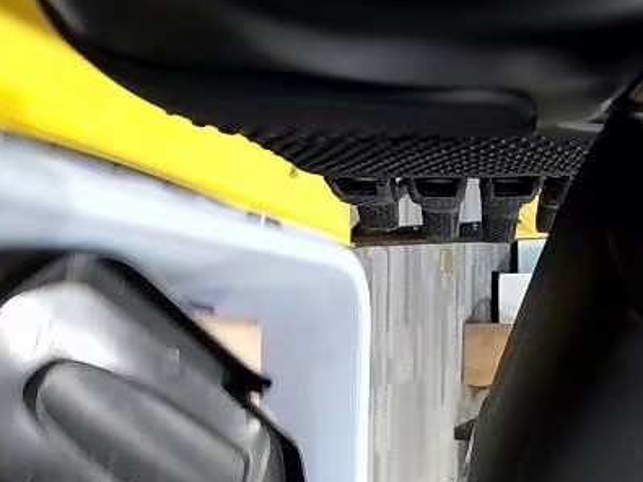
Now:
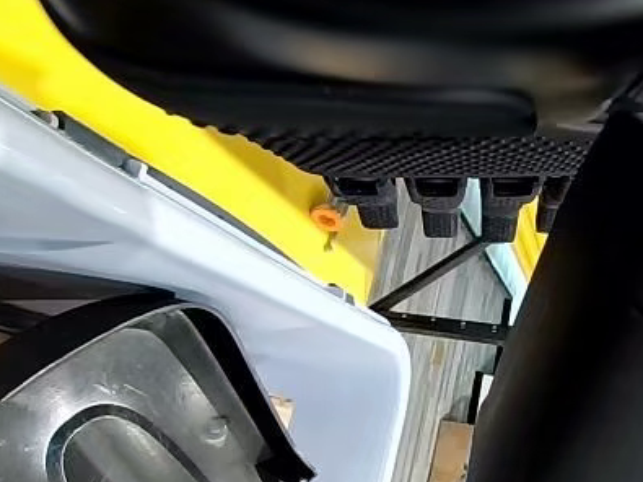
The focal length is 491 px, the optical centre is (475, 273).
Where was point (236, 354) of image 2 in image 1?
[159, 293]
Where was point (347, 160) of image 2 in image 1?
on the gripper
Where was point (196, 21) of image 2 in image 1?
on the gripper
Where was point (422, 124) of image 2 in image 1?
on the gripper
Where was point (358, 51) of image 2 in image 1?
on the gripper
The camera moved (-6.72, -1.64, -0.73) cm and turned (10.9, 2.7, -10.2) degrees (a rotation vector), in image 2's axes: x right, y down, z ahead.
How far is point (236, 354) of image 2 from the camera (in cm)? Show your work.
Match in image 1: (159, 293)
Lens distortion: small
With the camera's turn undone = (159, 293) rotated by (-10.9, -2.7, 10.2) degrees = (113, 328)
Disparity in x = 113 − 236 = -123 px
Pixels from centre = 113 − 475 = -362 px
Depth = (focal length × move right − pixels from centre × move ahead) ÷ disparity = (491 × (-6.72) − (-362) × (-0.73)) ÷ (-123) = (-3299.52 − 264.26) ÷ (-123) = -3563.78 ÷ (-123) = 29.0 cm
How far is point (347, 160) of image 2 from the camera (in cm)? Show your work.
Match in image 1: it moves with the camera, so can't triangulate
Depth ≈ 8.6 cm
